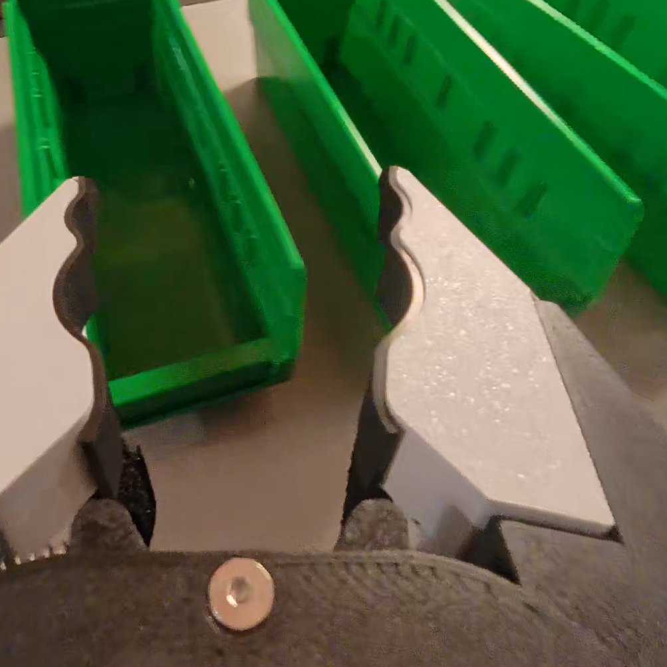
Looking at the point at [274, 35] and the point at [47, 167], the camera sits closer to the point at [47, 167].
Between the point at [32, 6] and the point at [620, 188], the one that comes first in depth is the point at [620, 188].
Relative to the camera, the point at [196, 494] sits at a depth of 270 mm.
